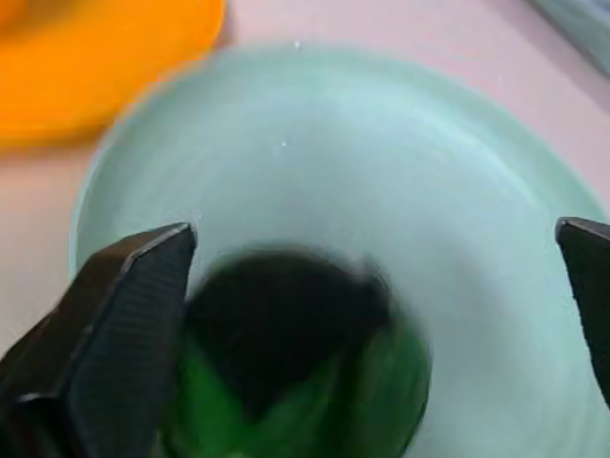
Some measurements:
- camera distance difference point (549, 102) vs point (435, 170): 7.7 cm
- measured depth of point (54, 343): 6.3 cm
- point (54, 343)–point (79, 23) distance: 17.1 cm
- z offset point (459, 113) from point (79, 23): 3.6 cm
